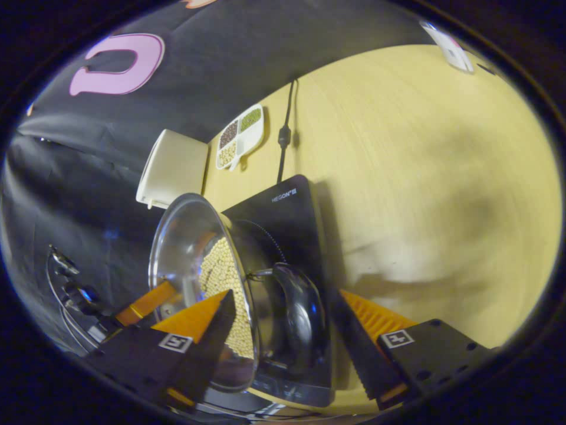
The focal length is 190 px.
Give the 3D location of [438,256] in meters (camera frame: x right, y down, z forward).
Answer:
(0.135, 0.042, 0.118)

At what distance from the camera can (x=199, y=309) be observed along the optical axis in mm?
103

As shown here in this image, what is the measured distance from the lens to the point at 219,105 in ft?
1.312

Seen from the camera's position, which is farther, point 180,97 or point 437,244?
point 180,97

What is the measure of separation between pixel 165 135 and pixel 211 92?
0.200 meters

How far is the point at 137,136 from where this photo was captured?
40.5 cm

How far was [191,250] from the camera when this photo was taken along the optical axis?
11.41 inches

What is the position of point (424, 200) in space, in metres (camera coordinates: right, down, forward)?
(0.131, -0.013, 0.139)

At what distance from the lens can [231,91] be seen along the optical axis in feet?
1.186

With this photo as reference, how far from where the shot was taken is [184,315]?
91mm

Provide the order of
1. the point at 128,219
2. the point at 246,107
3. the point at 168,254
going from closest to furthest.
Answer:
the point at 168,254 → the point at 246,107 → the point at 128,219

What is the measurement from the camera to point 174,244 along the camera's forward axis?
0.286 m

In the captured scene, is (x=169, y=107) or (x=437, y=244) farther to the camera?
(x=169, y=107)

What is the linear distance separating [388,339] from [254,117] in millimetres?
434

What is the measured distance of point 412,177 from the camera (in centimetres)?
15.1

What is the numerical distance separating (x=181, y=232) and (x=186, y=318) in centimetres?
22.2

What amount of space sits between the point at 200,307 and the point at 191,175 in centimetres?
46.5

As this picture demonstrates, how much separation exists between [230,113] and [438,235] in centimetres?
53.8

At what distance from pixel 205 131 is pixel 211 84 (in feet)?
0.615

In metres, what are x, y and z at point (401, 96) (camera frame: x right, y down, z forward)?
(0.153, -0.170, 0.161)

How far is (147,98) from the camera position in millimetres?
312

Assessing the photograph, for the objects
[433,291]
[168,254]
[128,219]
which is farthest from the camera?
[128,219]

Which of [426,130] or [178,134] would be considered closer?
[426,130]
